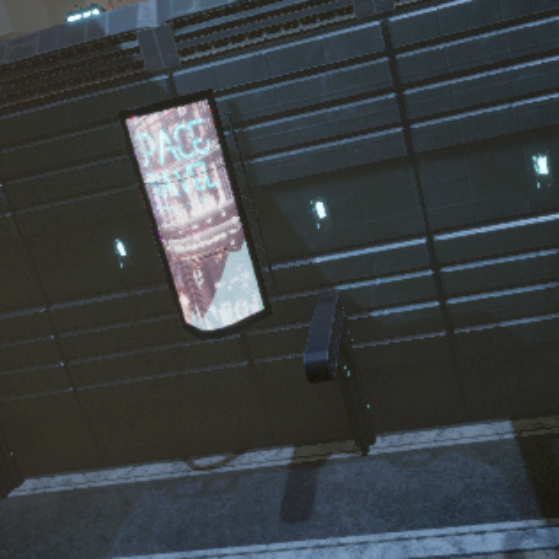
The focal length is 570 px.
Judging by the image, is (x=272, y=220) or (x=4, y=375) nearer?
(x=272, y=220)

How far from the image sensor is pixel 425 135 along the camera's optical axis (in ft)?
47.2

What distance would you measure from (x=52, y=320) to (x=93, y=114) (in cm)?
679

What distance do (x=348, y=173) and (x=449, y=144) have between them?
2814mm

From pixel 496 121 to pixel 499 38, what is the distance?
210 centimetres

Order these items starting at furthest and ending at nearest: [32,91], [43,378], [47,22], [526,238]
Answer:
[47,22] > [43,378] > [32,91] > [526,238]

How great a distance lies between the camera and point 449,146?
47.2ft

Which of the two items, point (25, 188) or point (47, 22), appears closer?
point (25, 188)

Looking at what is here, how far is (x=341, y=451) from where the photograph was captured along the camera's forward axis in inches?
718

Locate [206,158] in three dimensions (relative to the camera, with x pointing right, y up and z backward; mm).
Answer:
(-2030, 3493, -15674)

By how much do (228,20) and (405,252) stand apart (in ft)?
26.3

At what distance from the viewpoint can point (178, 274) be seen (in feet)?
57.4

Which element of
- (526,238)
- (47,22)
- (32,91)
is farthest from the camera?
(47,22)

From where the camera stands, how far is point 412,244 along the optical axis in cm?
1567

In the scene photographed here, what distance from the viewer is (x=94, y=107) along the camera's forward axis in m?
15.6

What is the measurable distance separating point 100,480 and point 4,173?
10.3 m

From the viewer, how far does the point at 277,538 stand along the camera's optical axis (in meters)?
16.0

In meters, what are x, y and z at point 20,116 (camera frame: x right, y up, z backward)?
(-7.47, 4.82, -16.11)

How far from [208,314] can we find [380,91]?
8316 millimetres

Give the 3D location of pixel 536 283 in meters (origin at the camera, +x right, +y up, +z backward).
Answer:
(7.13, 0.03, -15.70)

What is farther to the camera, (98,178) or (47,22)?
(47,22)

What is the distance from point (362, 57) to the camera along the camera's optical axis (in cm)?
1388

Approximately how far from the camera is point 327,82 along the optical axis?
14.2 m
